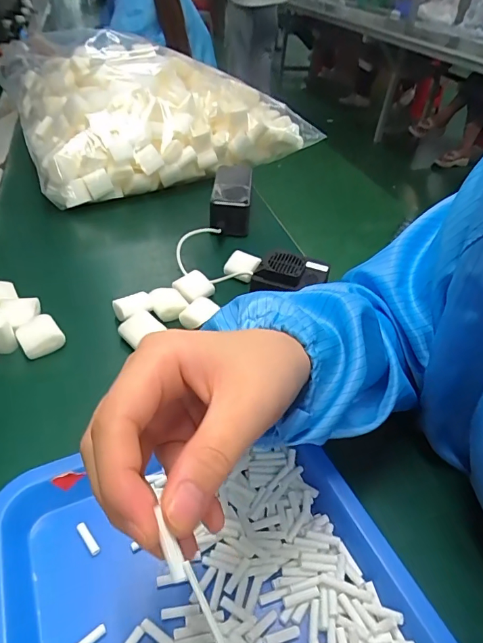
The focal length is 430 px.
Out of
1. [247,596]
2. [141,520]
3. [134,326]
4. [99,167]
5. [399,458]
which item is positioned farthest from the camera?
[99,167]

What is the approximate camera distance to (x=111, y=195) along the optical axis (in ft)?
2.122

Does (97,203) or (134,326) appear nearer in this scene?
(134,326)

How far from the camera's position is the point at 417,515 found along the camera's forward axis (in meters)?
0.329

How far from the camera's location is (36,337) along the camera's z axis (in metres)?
0.403

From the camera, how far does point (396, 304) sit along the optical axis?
31.2cm

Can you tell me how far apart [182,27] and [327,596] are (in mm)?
1322

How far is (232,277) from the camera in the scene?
19.59 inches

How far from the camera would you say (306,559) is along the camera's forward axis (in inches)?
10.70

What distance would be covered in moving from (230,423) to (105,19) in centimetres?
134.4

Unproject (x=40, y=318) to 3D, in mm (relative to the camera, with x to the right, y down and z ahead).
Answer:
(-193, -3, 416)

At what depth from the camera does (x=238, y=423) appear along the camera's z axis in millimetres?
161

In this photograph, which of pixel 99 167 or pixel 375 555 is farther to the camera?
pixel 99 167

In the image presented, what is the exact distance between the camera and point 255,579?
0.268 m

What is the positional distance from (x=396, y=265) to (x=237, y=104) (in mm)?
513

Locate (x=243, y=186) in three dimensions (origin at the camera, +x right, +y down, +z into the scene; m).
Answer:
(0.003, -0.193, 0.618)

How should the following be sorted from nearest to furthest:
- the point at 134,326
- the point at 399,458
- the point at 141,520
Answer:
the point at 141,520
the point at 399,458
the point at 134,326

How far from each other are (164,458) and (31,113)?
2.501 ft

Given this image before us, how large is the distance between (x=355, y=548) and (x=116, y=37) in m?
0.830

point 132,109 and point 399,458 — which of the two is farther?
point 132,109

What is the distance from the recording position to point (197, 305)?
0.455 m

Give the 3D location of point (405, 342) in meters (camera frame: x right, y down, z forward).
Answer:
(0.122, 0.016, 0.322)

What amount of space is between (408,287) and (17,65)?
1.057 metres
